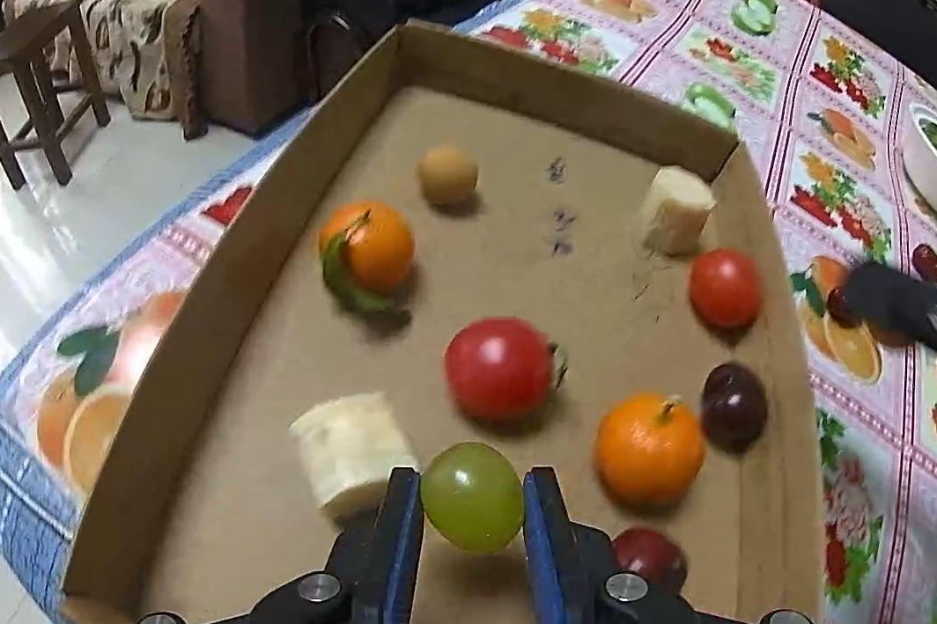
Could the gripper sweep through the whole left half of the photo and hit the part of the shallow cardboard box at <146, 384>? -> Yes
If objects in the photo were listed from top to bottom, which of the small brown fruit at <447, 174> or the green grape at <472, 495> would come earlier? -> The small brown fruit
